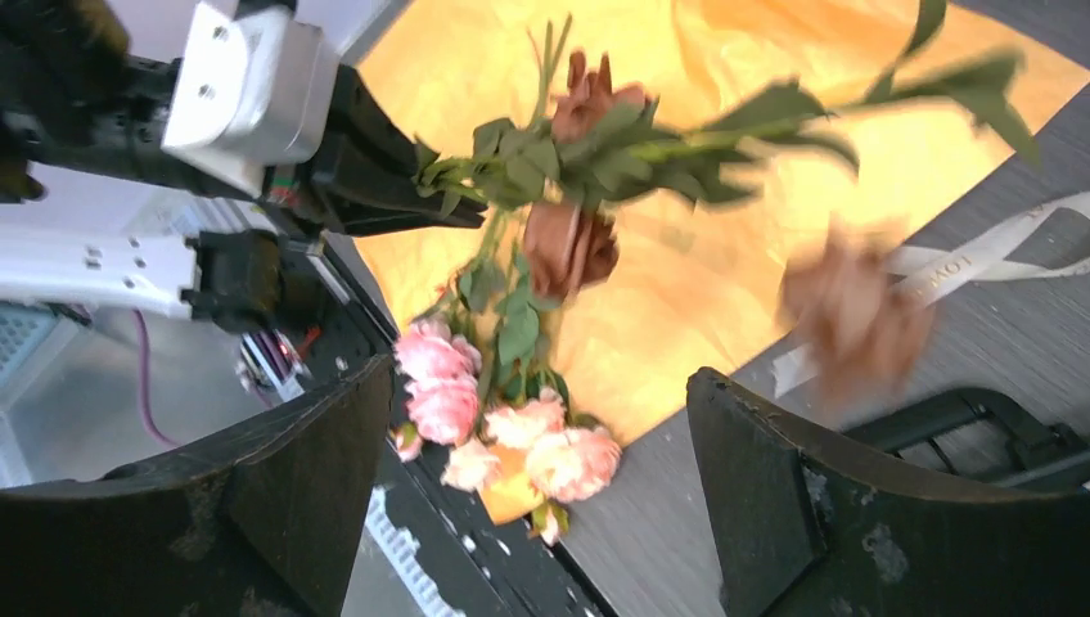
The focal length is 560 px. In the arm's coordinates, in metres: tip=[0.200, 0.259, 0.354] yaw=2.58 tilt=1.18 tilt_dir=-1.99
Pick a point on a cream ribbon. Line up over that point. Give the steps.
Cream ribbon: pixel (936, 270)
Where the gripper would land: (675, 435)
Gap right in the image ≈ 0.205 m
Gap up in the image ≈ 0.122 m
Image right, in the arm's axes = (cos(yaw), sin(yaw)) = (cos(2.58), sin(2.58)) = (-0.846, 0.533)
Image up, in the arm's axes = (-sin(yaw), cos(yaw)) = (-0.533, -0.846)
Move = gap right × image right + gap up × image up = 0.205 × (-0.846, 0.533) + 0.122 × (-0.533, -0.846) = (-0.238, 0.006) m
New position = tip + move = (0.200, 0.259) + (-0.238, 0.006) = (-0.038, 0.265) m
Distance to move = √((-0.238)² + 0.006²) = 0.238 m
Lined up before moving (within 0.02 m)? 0.238 ≥ 0.02, so no
